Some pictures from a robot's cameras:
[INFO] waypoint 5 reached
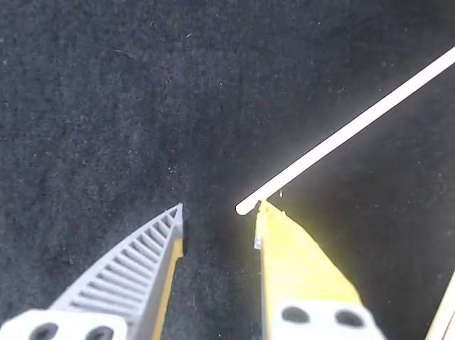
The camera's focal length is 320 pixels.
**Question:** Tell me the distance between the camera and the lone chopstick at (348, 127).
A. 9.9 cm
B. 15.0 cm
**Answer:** B

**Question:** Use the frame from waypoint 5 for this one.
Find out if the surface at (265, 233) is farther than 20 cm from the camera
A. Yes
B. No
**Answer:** B

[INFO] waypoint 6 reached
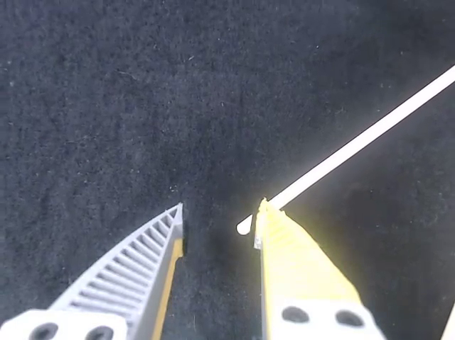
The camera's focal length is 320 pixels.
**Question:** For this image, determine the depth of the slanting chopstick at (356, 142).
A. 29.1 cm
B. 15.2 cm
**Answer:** B

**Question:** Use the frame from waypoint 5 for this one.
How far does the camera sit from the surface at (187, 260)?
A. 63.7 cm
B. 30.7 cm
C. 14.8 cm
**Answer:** C

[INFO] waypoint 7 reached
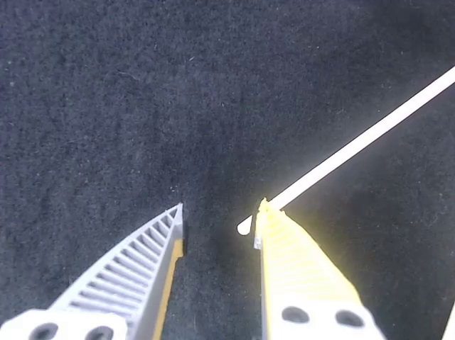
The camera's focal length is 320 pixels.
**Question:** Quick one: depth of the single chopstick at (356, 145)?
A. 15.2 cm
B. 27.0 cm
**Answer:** A

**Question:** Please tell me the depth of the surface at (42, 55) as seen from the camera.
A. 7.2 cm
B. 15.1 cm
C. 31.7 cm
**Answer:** B

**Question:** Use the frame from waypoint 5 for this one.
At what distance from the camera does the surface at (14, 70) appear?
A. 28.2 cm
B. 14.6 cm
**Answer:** B

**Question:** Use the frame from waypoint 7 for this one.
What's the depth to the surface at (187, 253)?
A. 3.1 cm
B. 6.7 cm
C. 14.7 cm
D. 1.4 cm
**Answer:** C

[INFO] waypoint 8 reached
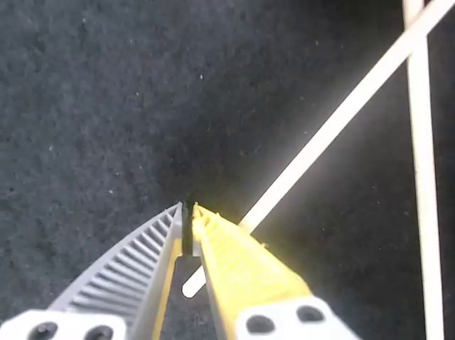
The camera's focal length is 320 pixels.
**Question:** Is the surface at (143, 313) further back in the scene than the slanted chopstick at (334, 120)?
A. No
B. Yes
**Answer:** A

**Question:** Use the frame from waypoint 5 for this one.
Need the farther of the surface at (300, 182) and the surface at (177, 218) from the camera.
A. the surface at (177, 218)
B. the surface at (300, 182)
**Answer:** B

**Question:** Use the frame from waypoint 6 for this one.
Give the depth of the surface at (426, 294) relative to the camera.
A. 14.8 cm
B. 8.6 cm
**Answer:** A

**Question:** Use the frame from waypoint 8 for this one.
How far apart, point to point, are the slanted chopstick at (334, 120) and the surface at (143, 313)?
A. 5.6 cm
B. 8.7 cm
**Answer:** B

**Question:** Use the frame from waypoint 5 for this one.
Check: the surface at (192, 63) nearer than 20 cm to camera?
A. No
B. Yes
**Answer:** B

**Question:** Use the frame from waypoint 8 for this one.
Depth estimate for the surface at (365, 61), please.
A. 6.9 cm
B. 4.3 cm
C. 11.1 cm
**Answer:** C

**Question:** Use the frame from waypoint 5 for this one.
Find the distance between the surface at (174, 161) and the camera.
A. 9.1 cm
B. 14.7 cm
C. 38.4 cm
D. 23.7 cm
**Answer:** B

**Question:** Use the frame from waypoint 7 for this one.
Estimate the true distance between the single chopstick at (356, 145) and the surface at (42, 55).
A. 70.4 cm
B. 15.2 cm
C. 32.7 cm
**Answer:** B

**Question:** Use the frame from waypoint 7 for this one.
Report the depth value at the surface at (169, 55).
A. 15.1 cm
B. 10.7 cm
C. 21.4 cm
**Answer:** A

